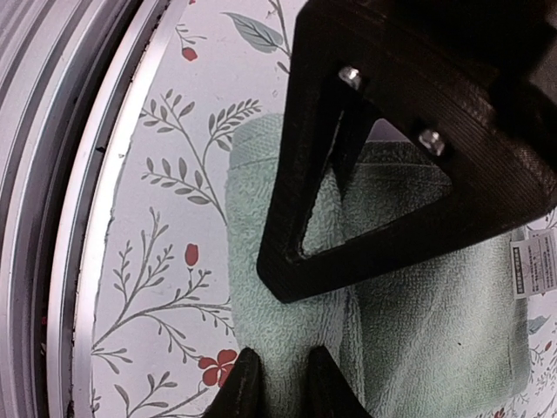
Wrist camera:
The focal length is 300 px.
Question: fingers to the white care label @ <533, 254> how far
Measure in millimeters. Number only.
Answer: 125

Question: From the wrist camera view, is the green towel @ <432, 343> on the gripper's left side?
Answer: No

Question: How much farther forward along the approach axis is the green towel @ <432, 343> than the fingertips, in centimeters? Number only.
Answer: 0.7

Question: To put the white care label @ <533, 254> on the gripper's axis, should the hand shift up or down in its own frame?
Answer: up

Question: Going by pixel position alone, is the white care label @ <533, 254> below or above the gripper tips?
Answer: Above

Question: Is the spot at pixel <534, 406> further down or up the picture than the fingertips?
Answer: Down

